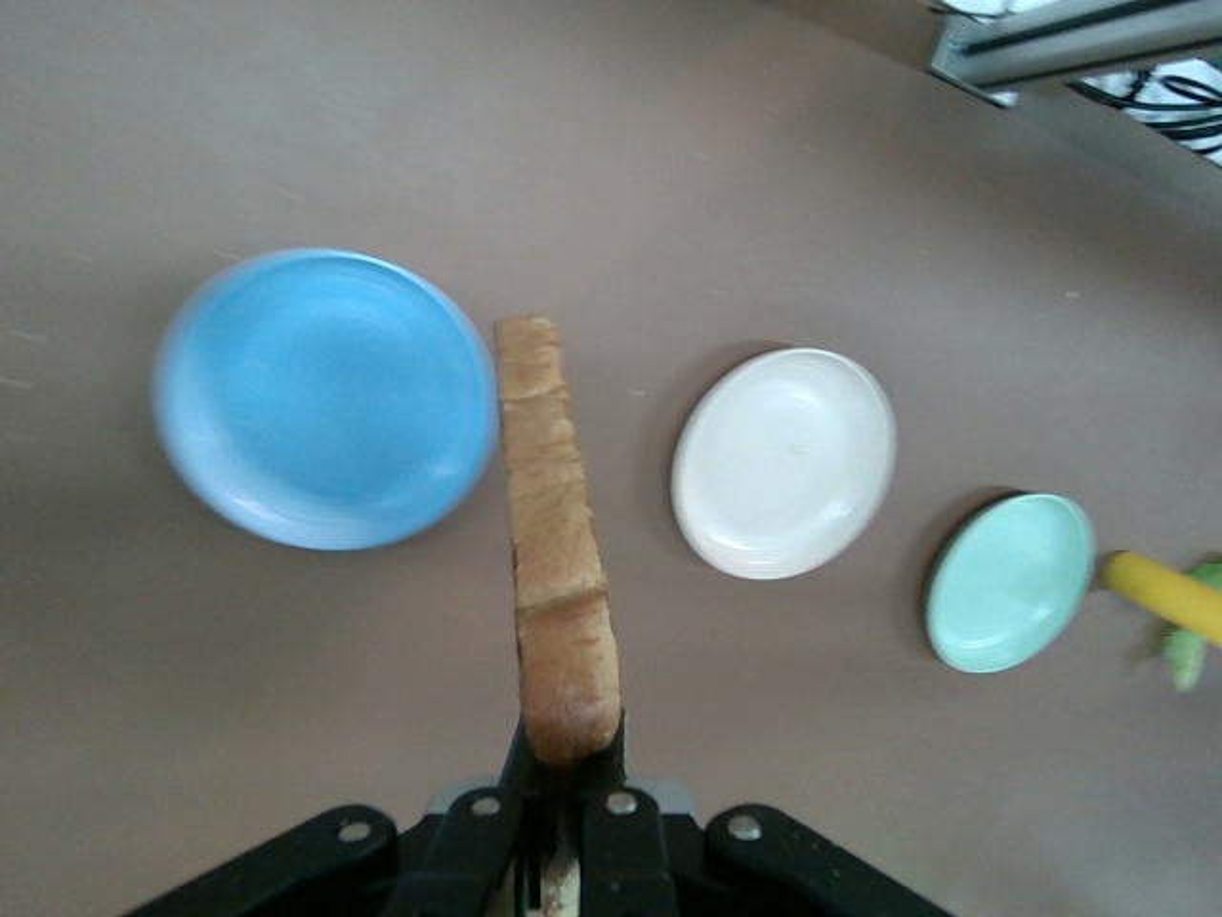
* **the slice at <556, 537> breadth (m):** 0.016
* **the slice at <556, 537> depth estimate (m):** 0.147
